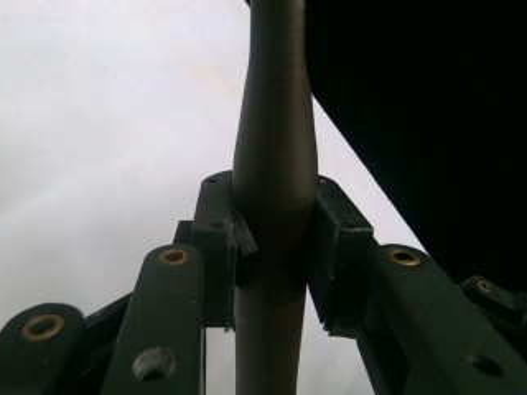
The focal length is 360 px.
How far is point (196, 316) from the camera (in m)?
0.06
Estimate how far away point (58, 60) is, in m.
0.23
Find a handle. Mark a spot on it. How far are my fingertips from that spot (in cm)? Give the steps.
Where the fingertips would meet: pixel (260, 204), depth ≈ 11.2 cm
Handle: pixel (274, 165), depth ≈ 8.3 cm
Ahead = object depth − fingertip depth = 8.3 − 11.2 = -2.9 cm
Right of the fingertips ≈ 0.1 cm
Down from the fingertips ≈ -0.9 cm
Total distance = √(ahead² + right² + down²) = √((-2.9)² + 0.1² + (-0.9)²) = 3.0 cm
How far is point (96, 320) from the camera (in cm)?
6.5
